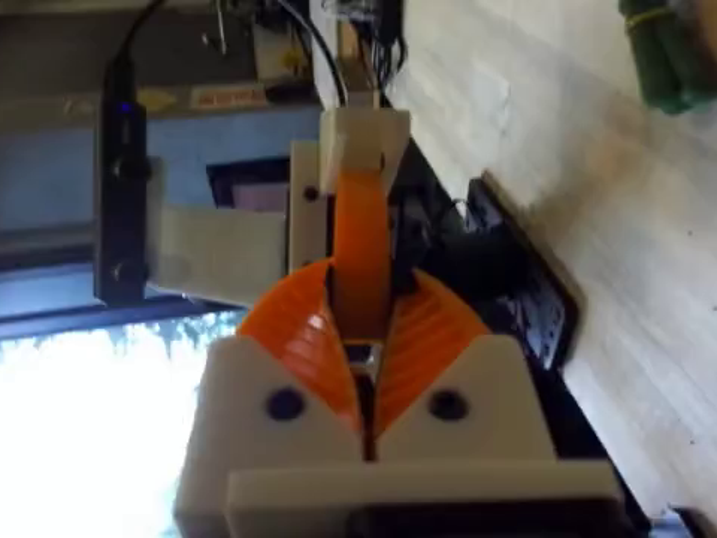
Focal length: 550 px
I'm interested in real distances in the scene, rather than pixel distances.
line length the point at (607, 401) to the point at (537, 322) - 88 millimetres
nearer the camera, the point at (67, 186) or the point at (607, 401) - the point at (607, 401)
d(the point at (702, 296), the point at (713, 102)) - 99 millimetres
